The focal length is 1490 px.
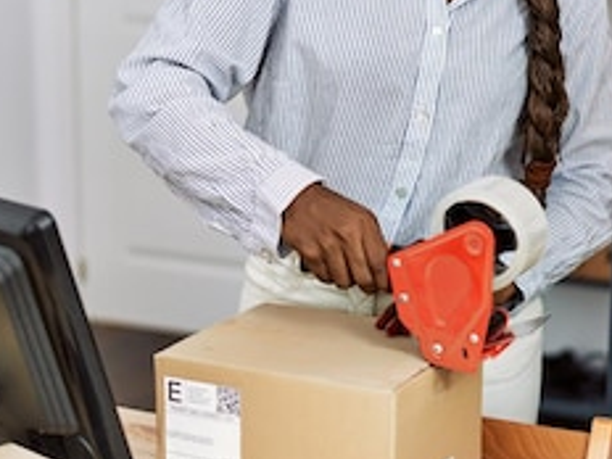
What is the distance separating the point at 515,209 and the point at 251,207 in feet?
0.94

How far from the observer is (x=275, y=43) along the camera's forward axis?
1697mm

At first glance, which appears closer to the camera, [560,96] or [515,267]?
[515,267]

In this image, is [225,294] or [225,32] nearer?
[225,32]

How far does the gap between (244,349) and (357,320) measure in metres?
0.17

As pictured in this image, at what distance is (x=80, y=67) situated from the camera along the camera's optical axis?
4.31m

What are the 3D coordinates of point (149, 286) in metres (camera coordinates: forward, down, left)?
(4.35, 0.16, 0.44)

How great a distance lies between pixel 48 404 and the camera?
51.8 inches

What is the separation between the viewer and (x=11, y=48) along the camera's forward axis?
4.25 m

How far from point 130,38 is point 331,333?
2.86 m

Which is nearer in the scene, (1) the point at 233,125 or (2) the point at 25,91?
(1) the point at 233,125

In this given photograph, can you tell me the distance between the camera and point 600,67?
1.74 m

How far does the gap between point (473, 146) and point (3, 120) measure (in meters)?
2.77

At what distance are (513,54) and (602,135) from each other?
17 centimetres

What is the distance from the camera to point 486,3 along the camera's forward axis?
1670 millimetres

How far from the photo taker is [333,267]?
4.82ft

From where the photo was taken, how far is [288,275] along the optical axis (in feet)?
5.73

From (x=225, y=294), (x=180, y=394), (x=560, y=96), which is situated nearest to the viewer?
(x=180, y=394)

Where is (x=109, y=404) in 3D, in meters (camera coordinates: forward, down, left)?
(1.33, 0.15, 0.17)

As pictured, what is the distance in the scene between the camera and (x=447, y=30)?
1653mm

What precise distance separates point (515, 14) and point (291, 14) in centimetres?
26

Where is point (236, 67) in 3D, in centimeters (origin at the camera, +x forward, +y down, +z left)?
(166, -18, 8)

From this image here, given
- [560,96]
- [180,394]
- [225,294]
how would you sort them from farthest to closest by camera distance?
[225,294]
[560,96]
[180,394]
